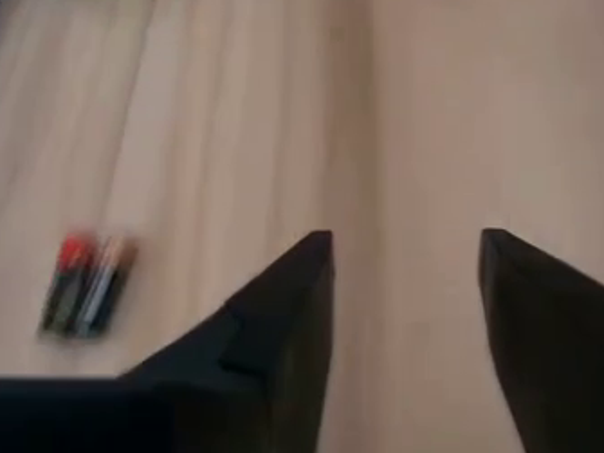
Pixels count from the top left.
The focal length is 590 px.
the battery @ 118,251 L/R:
left
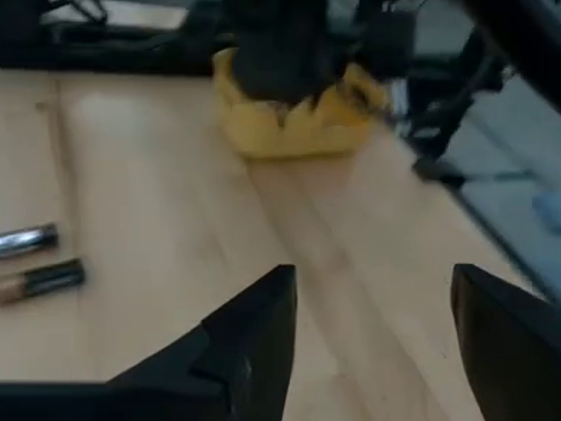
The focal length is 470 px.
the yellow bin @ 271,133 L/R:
left
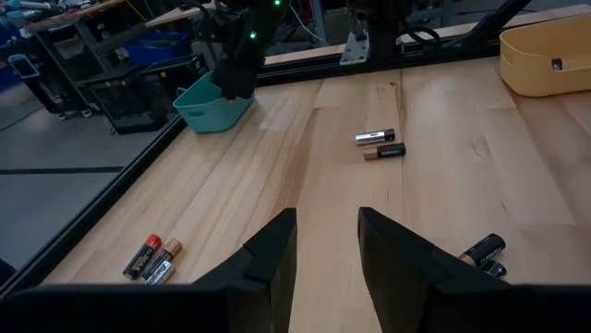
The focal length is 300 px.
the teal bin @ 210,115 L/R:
left
